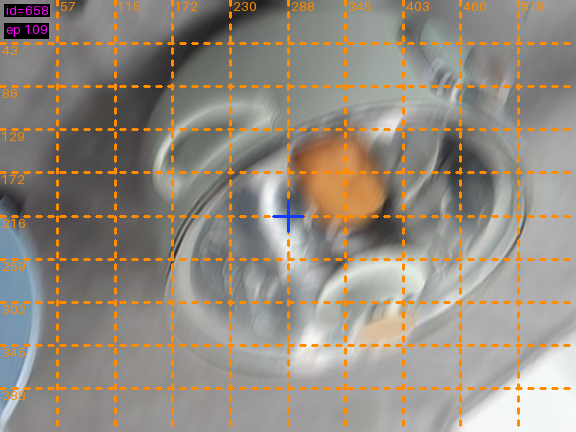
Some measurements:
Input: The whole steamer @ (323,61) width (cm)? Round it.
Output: 23
